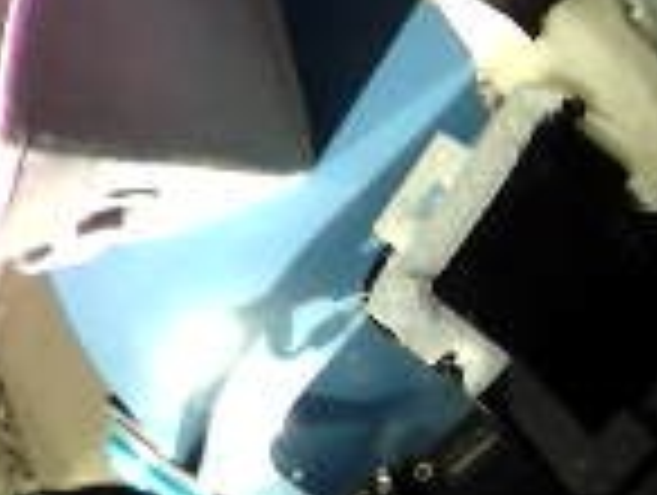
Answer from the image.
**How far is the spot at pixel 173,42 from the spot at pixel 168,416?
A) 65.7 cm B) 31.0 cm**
B

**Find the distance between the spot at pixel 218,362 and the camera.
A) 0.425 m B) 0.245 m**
B

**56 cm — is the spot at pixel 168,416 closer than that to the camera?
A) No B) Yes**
B

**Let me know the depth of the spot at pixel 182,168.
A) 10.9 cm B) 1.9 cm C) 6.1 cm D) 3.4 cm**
A

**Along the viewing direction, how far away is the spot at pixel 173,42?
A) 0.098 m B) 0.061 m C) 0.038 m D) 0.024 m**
A

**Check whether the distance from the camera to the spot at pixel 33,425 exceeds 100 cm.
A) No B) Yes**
B

